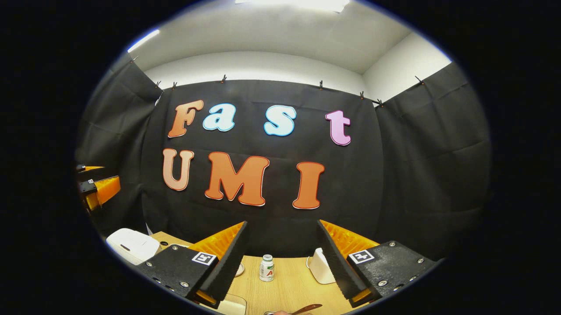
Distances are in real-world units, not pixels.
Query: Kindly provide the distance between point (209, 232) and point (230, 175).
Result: 17.8 inches
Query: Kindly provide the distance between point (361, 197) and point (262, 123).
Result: 33.0 inches
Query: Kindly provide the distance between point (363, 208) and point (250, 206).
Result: 28.5 inches
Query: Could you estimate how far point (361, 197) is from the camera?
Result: 31.0 inches
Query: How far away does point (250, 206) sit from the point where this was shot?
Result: 28.9 inches
